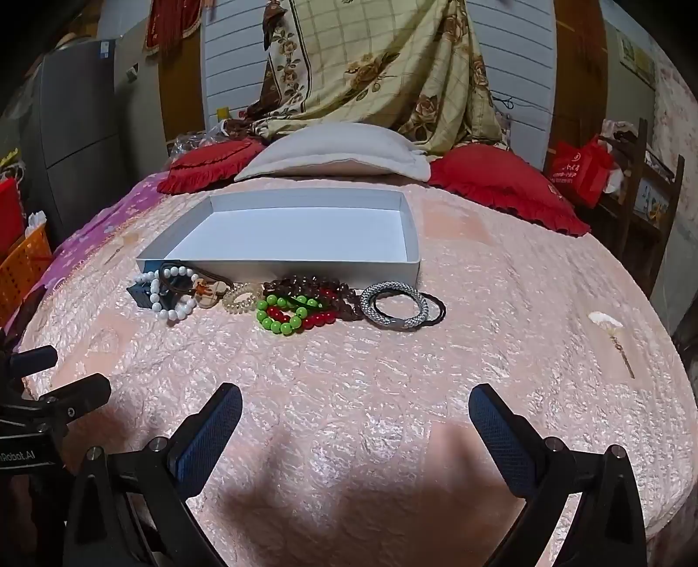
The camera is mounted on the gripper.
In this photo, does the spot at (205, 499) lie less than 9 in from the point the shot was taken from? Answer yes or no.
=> yes
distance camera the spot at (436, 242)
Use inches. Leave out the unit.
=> 13
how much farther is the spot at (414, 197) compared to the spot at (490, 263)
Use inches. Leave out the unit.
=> 6
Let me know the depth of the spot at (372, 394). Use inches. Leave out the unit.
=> 7
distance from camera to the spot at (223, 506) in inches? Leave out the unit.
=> 4
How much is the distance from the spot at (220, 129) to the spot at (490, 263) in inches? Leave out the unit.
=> 46
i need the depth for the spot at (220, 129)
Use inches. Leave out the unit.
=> 34
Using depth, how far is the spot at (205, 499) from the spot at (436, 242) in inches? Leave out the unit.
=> 14
